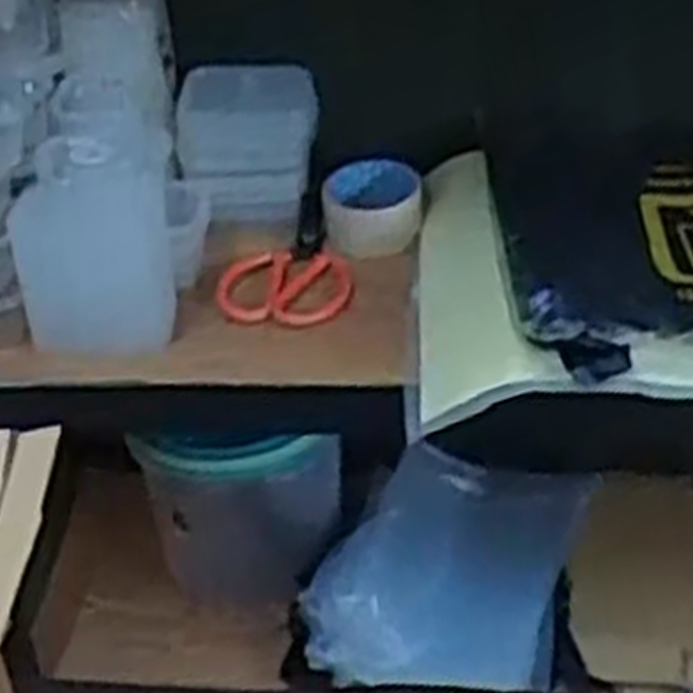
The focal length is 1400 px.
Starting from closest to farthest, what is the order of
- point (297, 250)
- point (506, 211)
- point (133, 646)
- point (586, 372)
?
point (586, 372)
point (506, 211)
point (297, 250)
point (133, 646)

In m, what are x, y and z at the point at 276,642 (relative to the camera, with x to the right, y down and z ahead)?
(-0.066, 0.278, 1.338)

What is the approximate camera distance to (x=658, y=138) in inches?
46.31

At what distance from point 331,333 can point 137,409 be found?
0.539 ft

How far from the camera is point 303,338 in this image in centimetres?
110.1

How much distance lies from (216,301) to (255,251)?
0.072 meters

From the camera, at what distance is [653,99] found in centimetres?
117.9

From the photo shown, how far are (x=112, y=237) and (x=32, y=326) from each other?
9.7 cm

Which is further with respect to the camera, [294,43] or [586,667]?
[586,667]

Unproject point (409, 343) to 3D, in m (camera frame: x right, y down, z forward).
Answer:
(0.049, -0.002, 1.096)

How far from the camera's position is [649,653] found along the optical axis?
1224 mm

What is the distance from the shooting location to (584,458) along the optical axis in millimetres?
1382

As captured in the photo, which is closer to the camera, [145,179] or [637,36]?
[145,179]

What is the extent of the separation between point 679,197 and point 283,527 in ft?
1.643

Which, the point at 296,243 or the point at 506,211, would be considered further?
the point at 296,243

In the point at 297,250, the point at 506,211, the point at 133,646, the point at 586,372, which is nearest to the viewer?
the point at 586,372

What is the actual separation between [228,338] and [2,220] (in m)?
0.196

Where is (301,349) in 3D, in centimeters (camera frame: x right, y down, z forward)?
(-3.5, 0.2, 108.5)

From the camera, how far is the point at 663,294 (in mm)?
1020

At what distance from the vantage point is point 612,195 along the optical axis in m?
1.119

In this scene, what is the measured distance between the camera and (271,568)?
1.334 m

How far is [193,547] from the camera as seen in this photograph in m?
1.320

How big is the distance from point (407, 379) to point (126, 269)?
23.7cm
